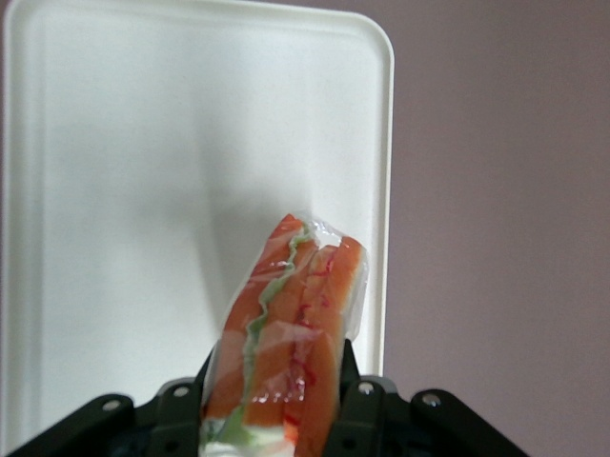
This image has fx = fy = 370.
The point at [432, 109] — depth? No need to be exact.

30 centimeters

the depth at the tray seen at [113, 190]? No need to be exact.

26 centimeters

checking depth order, the sandwich seen at [285, 325] or the point at [392, 442] nearer the camera?

the point at [392, 442]

Give me the depth of the point at [583, 174]. No need to be exact.

32 centimeters

From this vantage point, how far off is the point at [509, 223]? No need to be exact.

31 centimeters

